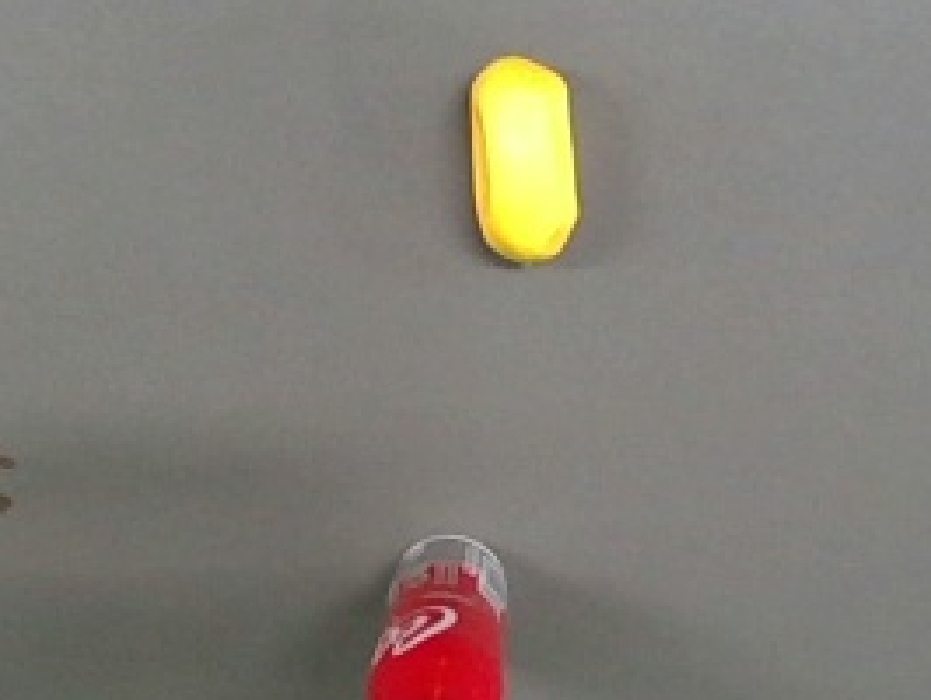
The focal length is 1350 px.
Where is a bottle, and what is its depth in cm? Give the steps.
Position in the image: (442, 649)
Endpoints: (368, 686), (501, 692)
Size in the image = √((501 - 368)² + (692 - 686)²) = 133 px
Physical size ≈ 4.9 cm
Distance = focal length · physical size / size in the image = 1350 · 4.9 / 133 = 49.7 cm
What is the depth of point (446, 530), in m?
0.61
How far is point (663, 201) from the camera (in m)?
0.58
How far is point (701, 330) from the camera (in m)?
0.59
